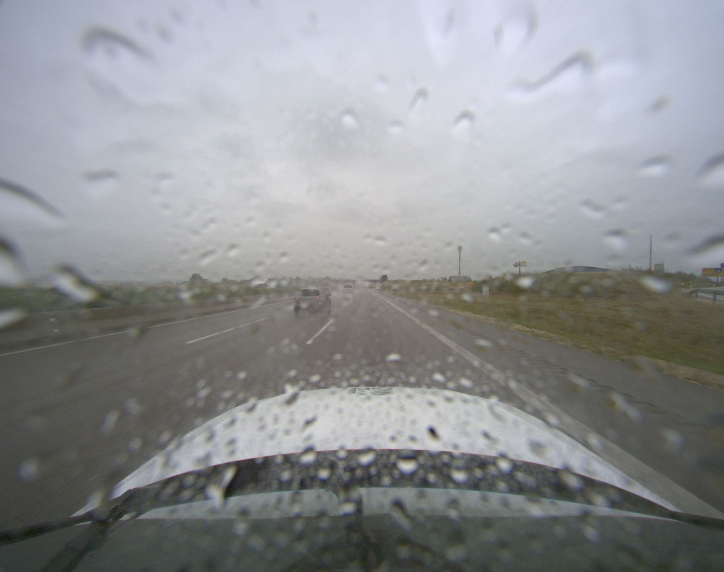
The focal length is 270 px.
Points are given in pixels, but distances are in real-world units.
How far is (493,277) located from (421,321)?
2036 inches

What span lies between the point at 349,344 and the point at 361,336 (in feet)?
4.09

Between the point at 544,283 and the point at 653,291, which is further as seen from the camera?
the point at 544,283

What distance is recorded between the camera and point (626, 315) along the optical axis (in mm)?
11032

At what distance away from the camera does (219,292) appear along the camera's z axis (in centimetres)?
1925

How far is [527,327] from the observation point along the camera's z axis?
397 inches

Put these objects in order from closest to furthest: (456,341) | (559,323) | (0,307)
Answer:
(456,341)
(0,307)
(559,323)

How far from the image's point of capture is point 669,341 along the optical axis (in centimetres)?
801

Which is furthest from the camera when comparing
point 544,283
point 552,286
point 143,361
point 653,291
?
point 544,283

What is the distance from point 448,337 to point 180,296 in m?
14.9

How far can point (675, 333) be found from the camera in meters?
8.53

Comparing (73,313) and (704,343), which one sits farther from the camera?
(73,313)

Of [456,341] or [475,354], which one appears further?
[456,341]

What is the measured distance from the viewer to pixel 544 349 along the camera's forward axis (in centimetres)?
614

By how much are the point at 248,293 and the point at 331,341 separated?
1896 centimetres

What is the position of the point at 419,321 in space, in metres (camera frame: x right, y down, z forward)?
(2.19, 1.54, 11.40)

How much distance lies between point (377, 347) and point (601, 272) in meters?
37.4

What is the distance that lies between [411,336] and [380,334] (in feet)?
3.11

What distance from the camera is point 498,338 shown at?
7621mm

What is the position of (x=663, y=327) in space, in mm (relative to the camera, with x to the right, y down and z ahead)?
(9963, 1418, 9099)

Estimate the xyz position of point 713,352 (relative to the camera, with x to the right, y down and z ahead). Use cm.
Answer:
(900, 174, 704)

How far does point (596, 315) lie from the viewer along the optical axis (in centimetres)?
1177

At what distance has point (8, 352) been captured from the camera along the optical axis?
663 centimetres
